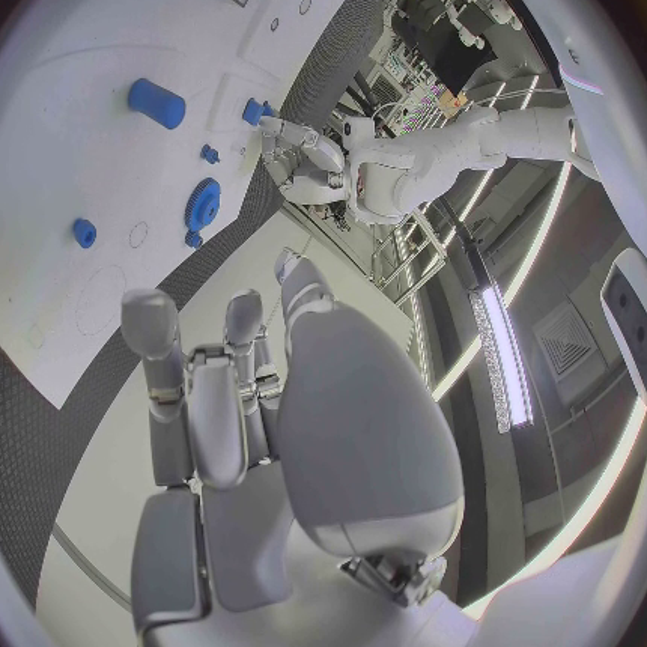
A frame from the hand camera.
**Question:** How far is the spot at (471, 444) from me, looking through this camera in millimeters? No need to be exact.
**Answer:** 1756 millimeters.

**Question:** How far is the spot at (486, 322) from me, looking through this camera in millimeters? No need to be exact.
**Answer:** 542 millimeters.

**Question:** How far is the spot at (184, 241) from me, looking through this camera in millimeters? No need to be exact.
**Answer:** 232 millimeters.

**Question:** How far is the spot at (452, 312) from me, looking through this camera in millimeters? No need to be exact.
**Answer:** 2538 millimeters.

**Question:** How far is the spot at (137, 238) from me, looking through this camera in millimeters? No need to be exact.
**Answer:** 140 millimeters.

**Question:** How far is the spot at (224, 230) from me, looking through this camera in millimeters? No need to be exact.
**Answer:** 368 millimeters.

